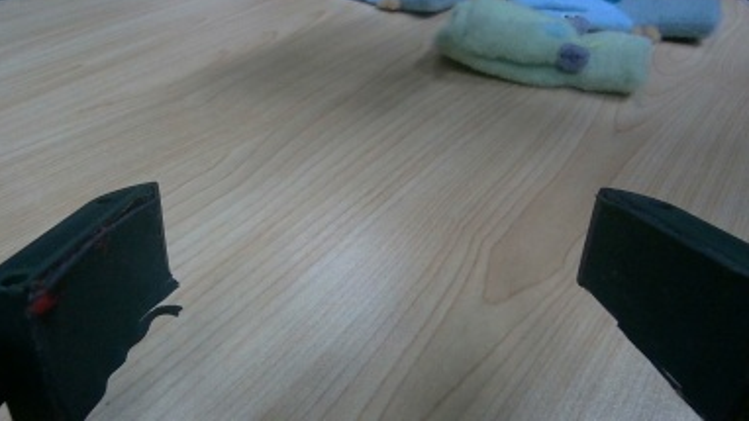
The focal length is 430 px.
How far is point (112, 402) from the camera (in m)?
0.119
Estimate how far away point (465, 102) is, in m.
0.231
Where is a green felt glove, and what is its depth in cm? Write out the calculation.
Location: (518, 44)
Edge pixels: (448, 24), (645, 77)
Span in the image = sqrt((645 - 448)^2 + (77 - 24)^2) = 204 px
True span: about 10.9 cm
Depth = focal length * true span / span in the image = 430 * 10.9 / 204 = 23.0 cm
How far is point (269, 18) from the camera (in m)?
0.326
